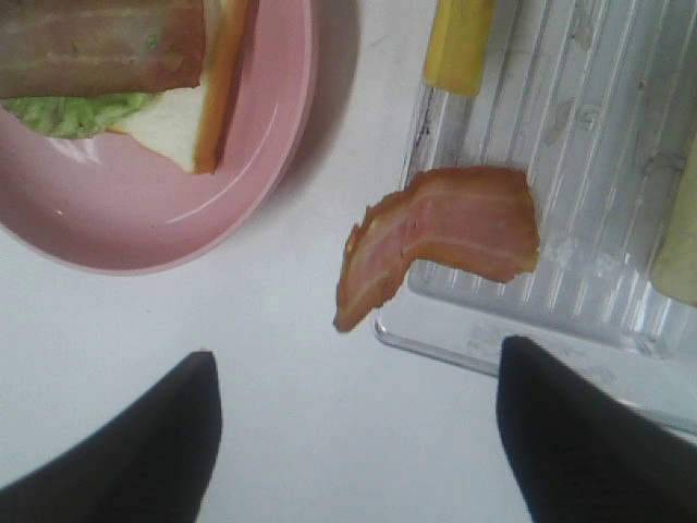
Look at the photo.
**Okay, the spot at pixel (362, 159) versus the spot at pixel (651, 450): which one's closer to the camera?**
spot at pixel (651, 450)

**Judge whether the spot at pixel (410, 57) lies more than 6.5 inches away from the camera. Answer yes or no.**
yes

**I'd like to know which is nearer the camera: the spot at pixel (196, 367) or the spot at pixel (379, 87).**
spot at pixel (196, 367)

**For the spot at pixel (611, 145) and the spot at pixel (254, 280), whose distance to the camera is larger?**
spot at pixel (254, 280)

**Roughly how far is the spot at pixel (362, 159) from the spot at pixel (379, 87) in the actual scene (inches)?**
1.3

